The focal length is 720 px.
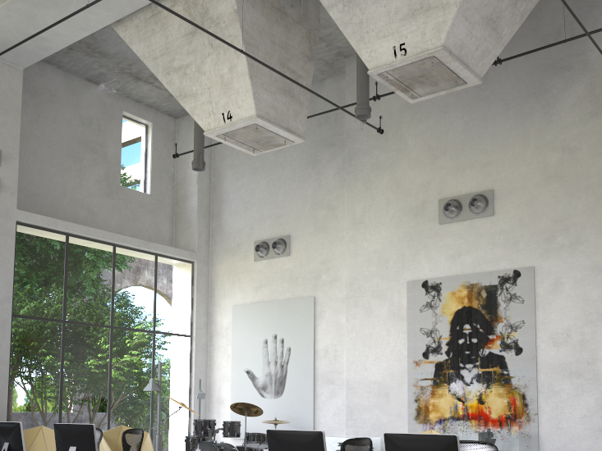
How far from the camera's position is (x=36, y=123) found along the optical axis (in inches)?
592

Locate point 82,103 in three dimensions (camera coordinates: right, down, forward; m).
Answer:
(-4.70, -2.58, 16.05)

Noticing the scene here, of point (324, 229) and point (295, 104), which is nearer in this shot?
point (295, 104)

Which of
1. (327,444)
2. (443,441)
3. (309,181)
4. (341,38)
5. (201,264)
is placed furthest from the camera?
(327,444)

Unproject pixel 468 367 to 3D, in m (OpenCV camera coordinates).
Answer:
(2.87, 2.43, 12.17)

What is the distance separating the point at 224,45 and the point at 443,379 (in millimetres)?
6543

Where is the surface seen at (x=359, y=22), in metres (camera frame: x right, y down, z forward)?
(0.77, -2.64, 10.05)

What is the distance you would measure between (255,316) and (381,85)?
5534mm

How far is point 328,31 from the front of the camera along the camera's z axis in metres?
14.3

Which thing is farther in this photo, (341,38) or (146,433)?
(341,38)

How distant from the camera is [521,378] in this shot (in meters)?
11.6

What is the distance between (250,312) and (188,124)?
499cm

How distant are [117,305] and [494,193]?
2536 centimetres

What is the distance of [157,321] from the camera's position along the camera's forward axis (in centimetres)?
3670

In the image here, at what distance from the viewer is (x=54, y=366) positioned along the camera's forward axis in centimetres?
2910

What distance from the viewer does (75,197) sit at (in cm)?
1546

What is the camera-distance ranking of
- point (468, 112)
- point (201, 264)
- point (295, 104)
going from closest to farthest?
point (295, 104)
point (468, 112)
point (201, 264)

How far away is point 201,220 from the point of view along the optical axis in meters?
17.2

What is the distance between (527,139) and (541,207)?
1218 millimetres

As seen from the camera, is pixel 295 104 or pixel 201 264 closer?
pixel 295 104

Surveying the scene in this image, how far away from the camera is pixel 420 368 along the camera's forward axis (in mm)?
12720

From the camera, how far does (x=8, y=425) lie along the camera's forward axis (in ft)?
32.2

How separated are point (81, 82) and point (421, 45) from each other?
359 inches
